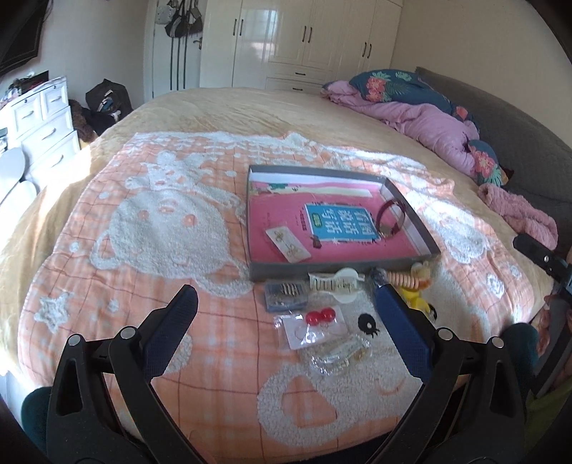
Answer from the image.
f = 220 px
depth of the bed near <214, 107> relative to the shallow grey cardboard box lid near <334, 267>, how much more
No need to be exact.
Roughly 0.61 m farther from the camera.
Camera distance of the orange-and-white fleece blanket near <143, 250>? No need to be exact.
0.26 m from the camera.
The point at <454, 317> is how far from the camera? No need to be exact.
Maybe 0.24 m.
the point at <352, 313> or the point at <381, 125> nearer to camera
The point at <352, 313> is closer to the camera.
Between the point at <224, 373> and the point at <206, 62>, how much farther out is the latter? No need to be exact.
It's 1.73 m deeper.
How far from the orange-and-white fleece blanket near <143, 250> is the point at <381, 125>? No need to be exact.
It's about 1.38 m.
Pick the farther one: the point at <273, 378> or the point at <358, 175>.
Looks like the point at <358, 175>.
